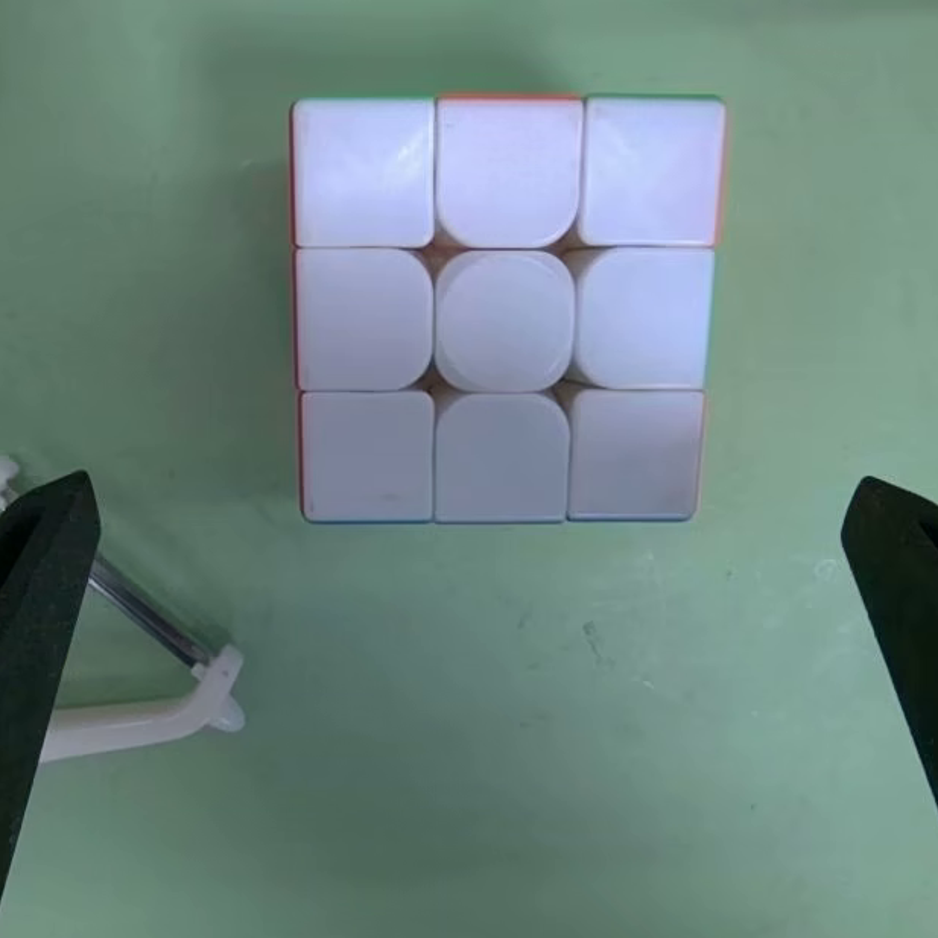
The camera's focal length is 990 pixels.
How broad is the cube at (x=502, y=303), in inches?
Approximately 0.7 inches.
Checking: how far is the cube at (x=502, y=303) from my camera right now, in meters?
About 0.134 meters from the camera.
